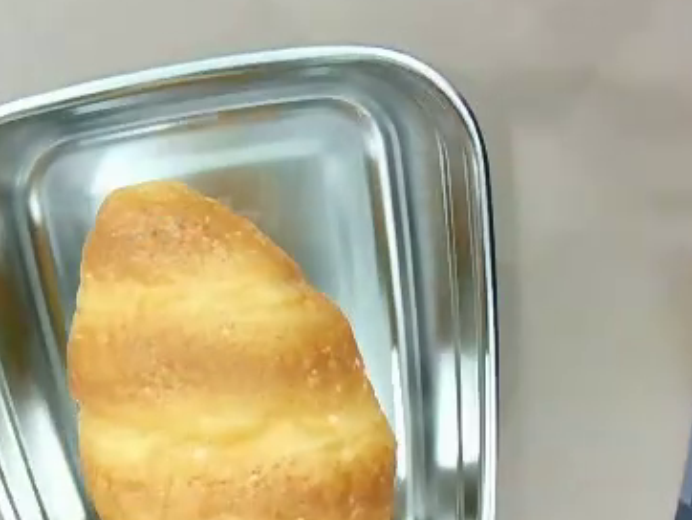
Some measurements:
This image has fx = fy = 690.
How far is the bread at (232, 463) from me, looking through this camera? Use millimeters.
90
How far is the spot at (639, 459) from me, looking through this camera? Use millimeters.
249
How far is the spot at (677, 165) from me, looking through this camera? Use millimeters.
220
How far is the spot at (161, 408) from me, looking through this camera? Use millimeters.
91
How far is the spot at (662, 39) from me, looking through this camera? Use millimeters.
208
